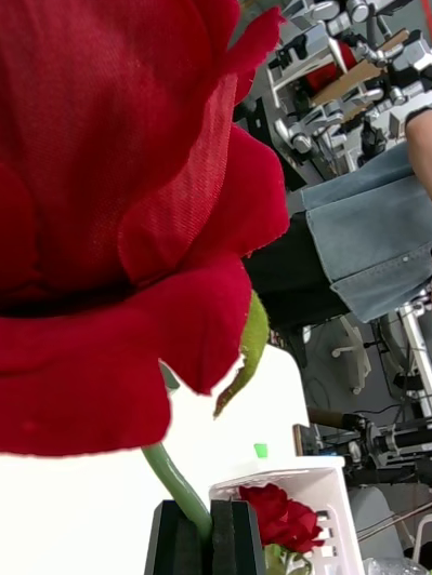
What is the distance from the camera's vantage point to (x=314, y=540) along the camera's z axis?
0.585m

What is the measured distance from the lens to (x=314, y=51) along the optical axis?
234.0 centimetres

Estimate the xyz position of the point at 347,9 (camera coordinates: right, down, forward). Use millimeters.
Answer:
(651, -1387, 2150)

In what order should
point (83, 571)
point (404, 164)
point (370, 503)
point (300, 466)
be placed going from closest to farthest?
1. point (83, 571)
2. point (300, 466)
3. point (404, 164)
4. point (370, 503)

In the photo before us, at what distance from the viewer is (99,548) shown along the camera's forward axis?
407 mm

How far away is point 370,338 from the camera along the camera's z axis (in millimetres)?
3900

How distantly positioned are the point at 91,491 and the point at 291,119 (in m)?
4.666

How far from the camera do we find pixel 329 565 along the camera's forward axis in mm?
623

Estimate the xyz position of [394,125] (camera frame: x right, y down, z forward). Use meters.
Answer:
(0.741, -0.672, 1.788)

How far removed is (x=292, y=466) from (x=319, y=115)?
364.8 cm

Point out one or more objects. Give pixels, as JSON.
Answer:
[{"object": "big red rose bloom", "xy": [90, 192]}]

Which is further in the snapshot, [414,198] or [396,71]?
[396,71]

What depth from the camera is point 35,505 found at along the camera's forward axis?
1.225 feet

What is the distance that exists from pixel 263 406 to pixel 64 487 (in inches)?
17.14

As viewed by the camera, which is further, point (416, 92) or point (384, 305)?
point (416, 92)

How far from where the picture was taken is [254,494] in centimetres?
57.1

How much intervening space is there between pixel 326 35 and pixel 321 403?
219.9 centimetres

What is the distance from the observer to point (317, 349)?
3145mm
